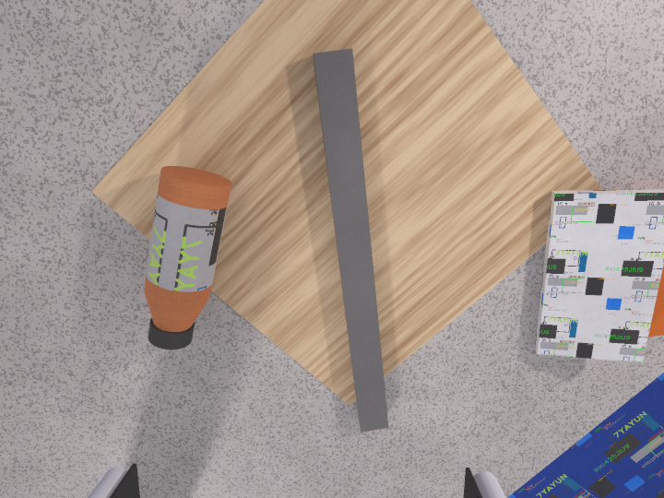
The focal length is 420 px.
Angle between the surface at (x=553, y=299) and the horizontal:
19°
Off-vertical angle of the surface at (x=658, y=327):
90°
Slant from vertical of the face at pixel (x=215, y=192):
46°
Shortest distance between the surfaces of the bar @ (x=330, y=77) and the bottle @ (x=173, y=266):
64 mm
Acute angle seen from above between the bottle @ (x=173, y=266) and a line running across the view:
75°
